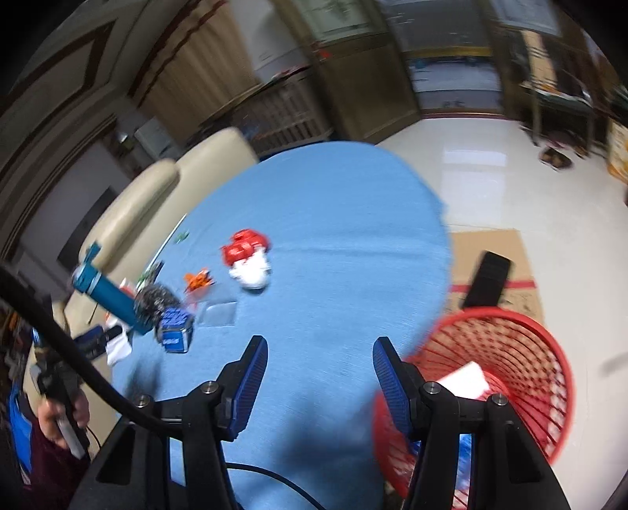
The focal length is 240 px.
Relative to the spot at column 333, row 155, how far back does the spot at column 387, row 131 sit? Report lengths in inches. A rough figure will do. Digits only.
51
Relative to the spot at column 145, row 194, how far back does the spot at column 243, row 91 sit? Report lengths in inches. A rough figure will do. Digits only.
61
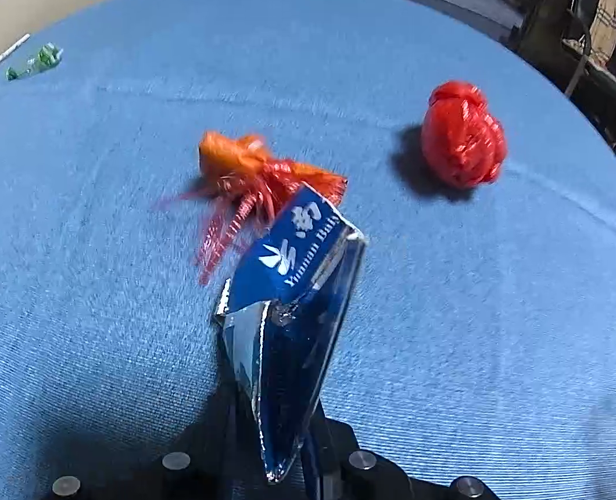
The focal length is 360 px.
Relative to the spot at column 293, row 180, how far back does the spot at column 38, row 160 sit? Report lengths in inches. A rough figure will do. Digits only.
1
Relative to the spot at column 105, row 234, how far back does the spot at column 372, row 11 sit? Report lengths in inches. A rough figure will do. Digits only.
9
